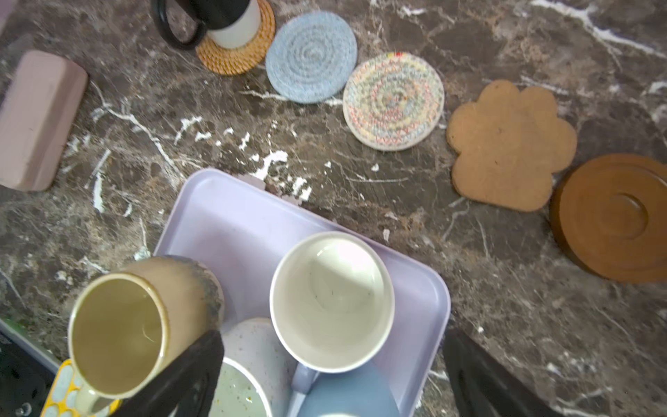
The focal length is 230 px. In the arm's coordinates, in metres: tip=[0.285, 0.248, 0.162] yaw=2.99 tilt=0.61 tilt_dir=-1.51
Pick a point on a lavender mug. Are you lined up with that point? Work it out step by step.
Lavender mug: at (331, 300)
Spot straight below the gripper: (349, 280)
Error right in the image: about -0.018 m
Error up in the image: about -0.019 m
Image right, in the arm's axes = (cos(yaw), sin(yaw)) = (cos(2.99), sin(2.99)) = (-0.989, 0.151)
Image up, in the arm's axes = (-sin(yaw), cos(yaw)) = (-0.151, -0.989)
Move = error right * image right + error up * image up = -0.018 * (-0.989, 0.151) + (-0.019) * (-0.151, -0.989) = (0.021, 0.016) m
Target = tip + move = (0.285, 0.248) + (0.021, 0.016) = (0.306, 0.264) m
Length of the move = sqrt(0.021^2 + 0.016^2) = 0.026 m
Lined up (within 0.02 m)? 0.026 >= 0.02, so no
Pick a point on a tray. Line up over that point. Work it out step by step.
Tray: at (223, 217)
Spot straight below the gripper: (349, 280)
Error right in the image: about -0.143 m
Error up in the image: about 0.063 m
Image right, in the arm's axes = (cos(yaw), sin(yaw)) = (cos(2.99), sin(2.99)) = (-0.989, 0.151)
Image up, in the arm's axes = (-sin(yaw), cos(yaw)) = (-0.151, -0.989)
Move = error right * image right + error up * image up = -0.143 * (-0.989, 0.151) + 0.063 * (-0.151, -0.989) = (0.132, -0.084) m
Target = tip + move = (0.285, 0.248) + (0.132, -0.084) = (0.417, 0.164) m
Length of the move = sqrt(0.132^2 + (-0.084)^2) = 0.156 m
Lined up before the move (within 0.02 m)? 0.156 >= 0.02, so no
